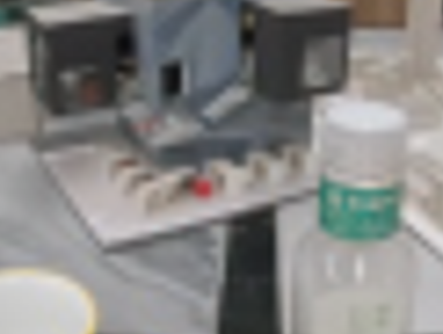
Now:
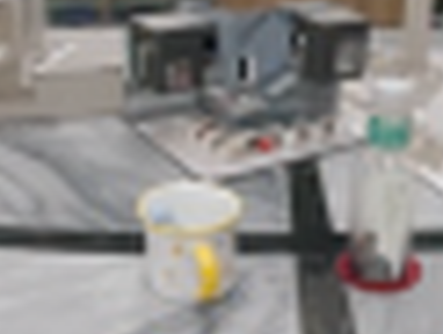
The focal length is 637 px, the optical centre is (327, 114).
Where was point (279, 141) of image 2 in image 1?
[223, 183]
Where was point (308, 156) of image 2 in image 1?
[263, 206]
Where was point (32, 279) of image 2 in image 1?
out of view
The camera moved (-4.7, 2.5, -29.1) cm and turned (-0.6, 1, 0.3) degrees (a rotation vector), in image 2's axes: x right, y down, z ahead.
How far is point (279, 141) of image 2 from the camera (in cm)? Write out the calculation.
In image 1: (223, 183)
Lens distortion: small
With the camera's turn undone = (223, 183) rotated by (0.6, -1, -0.3) degrees = (212, 177)
Parallax in x = 212 - 279 = -67 px
Pixels from centre = 212 - 327 = -115 px
Depth = (focal length * move right - pixels from centre * move ahead) / parallax = (637 * (-4.7) - (-115) * (-29.1)) / (-67) = (-2993.9 - 3346.5) / (-67) = -6340.4 / (-67) = 94.6 cm
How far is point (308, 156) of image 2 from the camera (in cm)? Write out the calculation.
In image 1: (263, 206)
Lens distortion: small
With the camera's turn undone = (263, 206) rotated by (0.6, -1, -0.3) degrees = (252, 200)
Parallax in x = 252 - 308 = -56 px
Pixels from centre = 252 - 327 = -75 px
Depth = (focal length * move right - pixels from centre * move ahead) / parallax = (637 * (-4.7) - (-75) * (-29.1)) / (-56) = (-2993.9 - 2182.5) / (-56) = -5176.4 / (-56) = 92.4 cm
